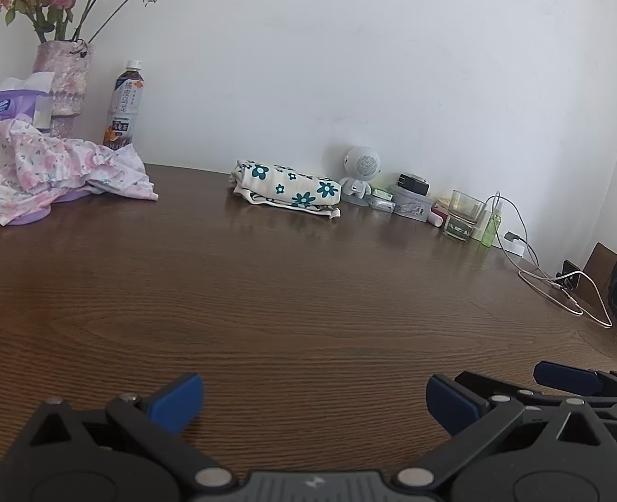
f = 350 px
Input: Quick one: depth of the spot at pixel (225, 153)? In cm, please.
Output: 72.9 centimetres.
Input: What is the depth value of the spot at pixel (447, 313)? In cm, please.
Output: 34.0 centimetres.
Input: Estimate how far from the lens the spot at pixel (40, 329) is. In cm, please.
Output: 15.7 centimetres.
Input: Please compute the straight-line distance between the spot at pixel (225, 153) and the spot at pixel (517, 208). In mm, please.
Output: 968 millimetres.
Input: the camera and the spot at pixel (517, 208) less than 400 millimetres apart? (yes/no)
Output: No.
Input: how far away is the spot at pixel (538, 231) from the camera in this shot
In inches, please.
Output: 44.3 inches.
